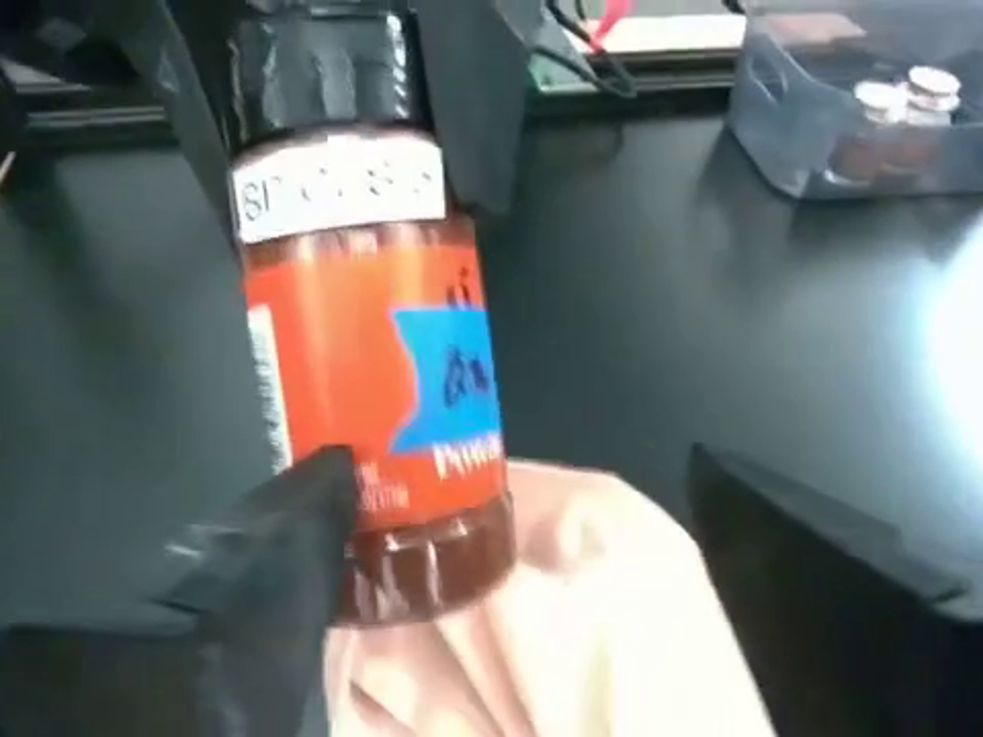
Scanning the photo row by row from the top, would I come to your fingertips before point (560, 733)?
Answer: Yep.
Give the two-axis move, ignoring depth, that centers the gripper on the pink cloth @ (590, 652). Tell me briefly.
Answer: 2.9 cm right and 11.0 cm down.
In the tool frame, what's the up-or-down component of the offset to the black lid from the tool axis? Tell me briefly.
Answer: Just 6.5 cm up.
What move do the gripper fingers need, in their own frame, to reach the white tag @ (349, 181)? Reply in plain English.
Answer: 3.0 cm left, 4.5 cm up and 1.6 cm forward from the fingertips.
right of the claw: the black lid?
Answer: Nope.
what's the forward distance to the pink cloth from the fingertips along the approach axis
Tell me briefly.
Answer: Around 7.5 cm to go.
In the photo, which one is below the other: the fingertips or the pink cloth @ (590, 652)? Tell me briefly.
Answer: In the photo, the pink cloth @ (590, 652) is below the fingertips.
